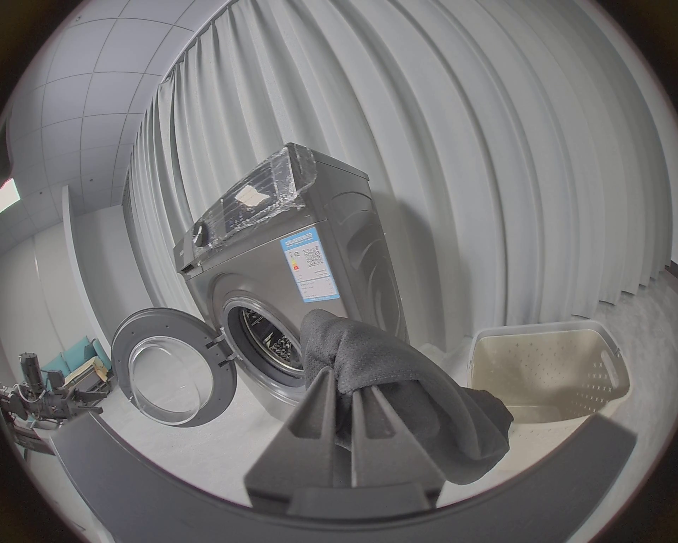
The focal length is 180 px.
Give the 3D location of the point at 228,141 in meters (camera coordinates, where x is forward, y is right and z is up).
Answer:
(0.788, -0.616, 0.717)

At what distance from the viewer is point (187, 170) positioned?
100.5 centimetres

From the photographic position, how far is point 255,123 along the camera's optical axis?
71.8 cm

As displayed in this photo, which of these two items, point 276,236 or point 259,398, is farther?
point 259,398

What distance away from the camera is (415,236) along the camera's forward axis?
2.329 ft

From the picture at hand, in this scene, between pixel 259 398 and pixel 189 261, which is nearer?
pixel 189 261

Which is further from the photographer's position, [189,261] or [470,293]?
[470,293]

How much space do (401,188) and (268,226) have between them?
590mm

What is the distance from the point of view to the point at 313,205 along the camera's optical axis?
244 millimetres

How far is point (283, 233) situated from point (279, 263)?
0.05 m

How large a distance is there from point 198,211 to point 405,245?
53.51 inches

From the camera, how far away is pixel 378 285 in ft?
1.38

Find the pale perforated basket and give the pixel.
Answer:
(551, 367)

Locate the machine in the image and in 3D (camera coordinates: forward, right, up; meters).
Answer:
[269, 268], at (0.308, -0.122, 0.004)

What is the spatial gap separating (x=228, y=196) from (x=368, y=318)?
0.34 m

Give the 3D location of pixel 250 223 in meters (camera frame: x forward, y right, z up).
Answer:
(0.274, -0.143, 0.076)

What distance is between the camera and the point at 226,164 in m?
0.86

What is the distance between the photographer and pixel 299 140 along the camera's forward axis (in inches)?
26.75

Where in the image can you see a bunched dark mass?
(394, 375)

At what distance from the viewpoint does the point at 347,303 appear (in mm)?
280
